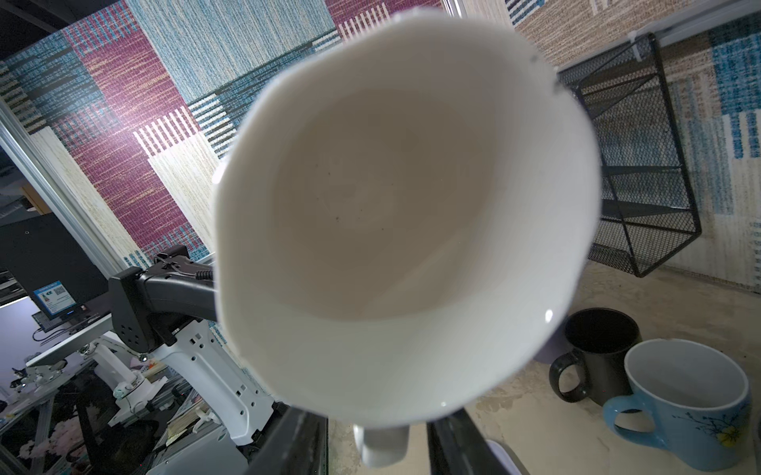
**Question:** Q: how far are the fingertips from the black mug at pixel column 601, row 330, in cm? Roughly is fine.
**Answer:** 45 cm

**Question:** In gripper-forward terms, how far away is the blue flowered mug at pixel column 691, row 388 from the tips, in cm? Roughly is fine.
**Answer:** 13 cm

**Question:** If the end effector travels 10 cm straight along where it's pointed, does it stop short of the handle at pixel column 564, row 360? Reply YES or NO.
**Answer:** YES

**Question:** side-to-side offset of the blue flowered mug at pixel column 691, row 388 from fingertips
[cm] Roughly is fine.
**Answer:** 36 cm to the right

**Question:** how far is the blue flowered mug at pixel column 691, row 388 off the gripper line vertically in the hand cam
[cm] Roughly is fine.
**Answer:** 19 cm down

